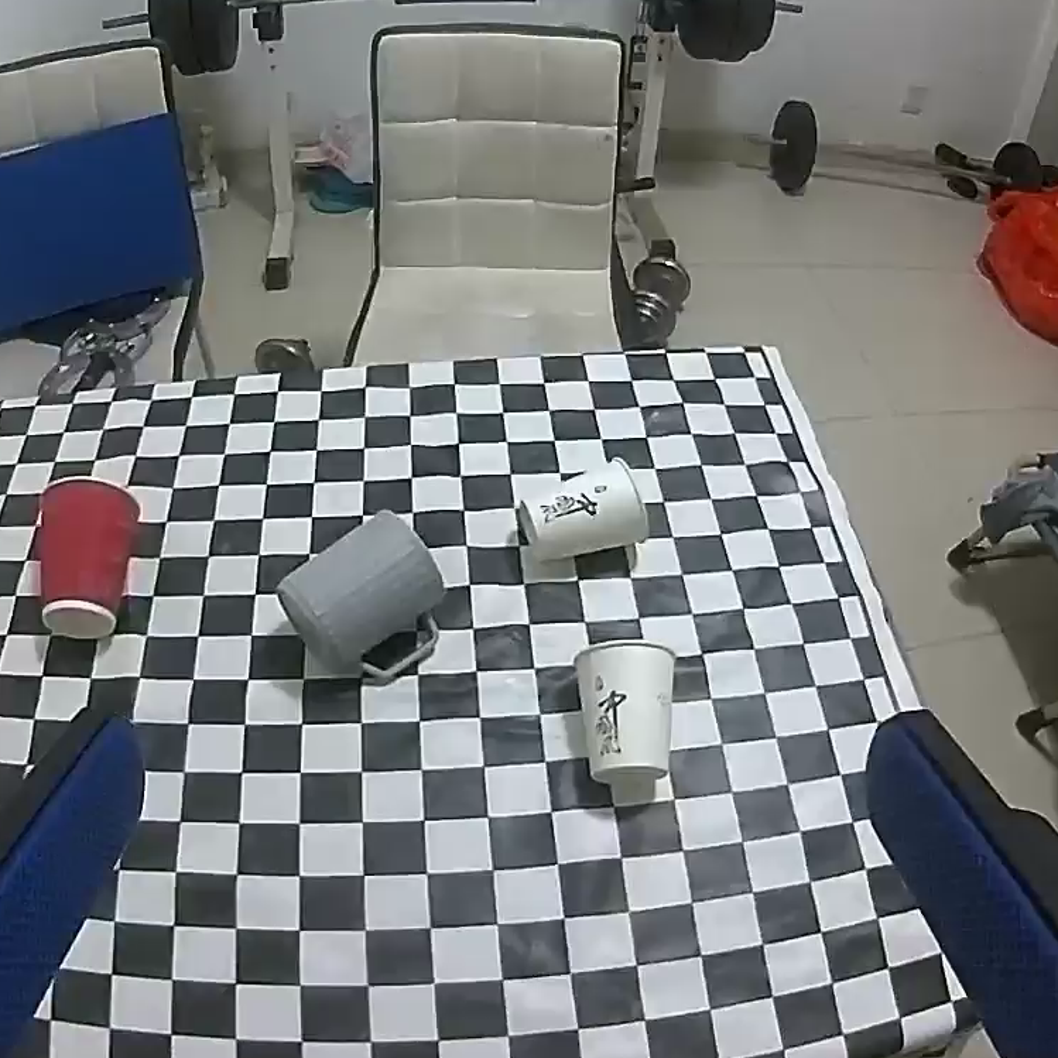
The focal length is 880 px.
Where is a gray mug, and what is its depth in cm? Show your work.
Position in the image: (372, 582)
Endpoints: (308, 647), (434, 562)
Apparent span = √((434 − 308)² + (647 − 562)²) = 152 px
Actual span ≈ 11.2 cm
Depth = focal length × actual span ÷ apparent span = 880 × 11.2 ÷ 152 = 64.8 cm
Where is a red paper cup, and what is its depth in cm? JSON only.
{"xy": [89, 519], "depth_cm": 64.7}
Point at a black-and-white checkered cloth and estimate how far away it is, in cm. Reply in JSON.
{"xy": [387, 927], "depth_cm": 52.3}
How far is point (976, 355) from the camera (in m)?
2.106
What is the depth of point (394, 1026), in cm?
47.6
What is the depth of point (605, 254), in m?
1.483
